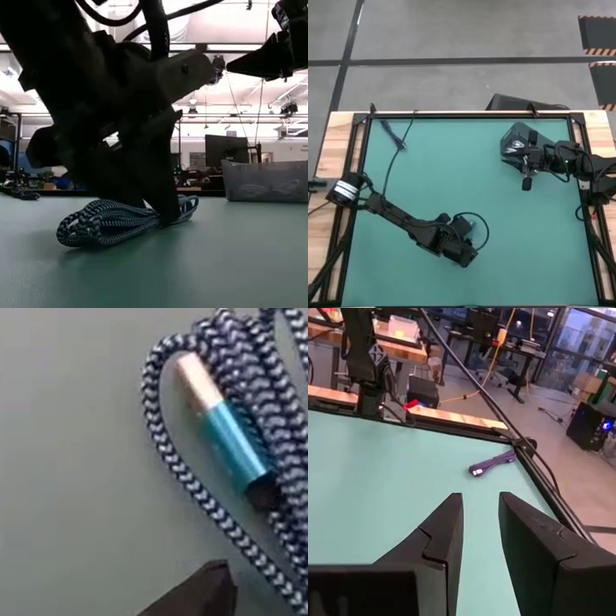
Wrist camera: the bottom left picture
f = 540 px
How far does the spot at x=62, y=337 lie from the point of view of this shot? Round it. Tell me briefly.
Around 13 cm.
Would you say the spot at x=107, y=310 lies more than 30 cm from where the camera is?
no
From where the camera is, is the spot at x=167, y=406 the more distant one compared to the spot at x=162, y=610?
yes
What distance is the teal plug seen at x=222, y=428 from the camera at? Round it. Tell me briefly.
Close to 11 cm.
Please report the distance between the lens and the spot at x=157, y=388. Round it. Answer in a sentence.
It's about 12 cm away.
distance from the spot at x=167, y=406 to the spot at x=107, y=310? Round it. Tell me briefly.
3 cm
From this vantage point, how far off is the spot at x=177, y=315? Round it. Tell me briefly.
Around 13 cm.
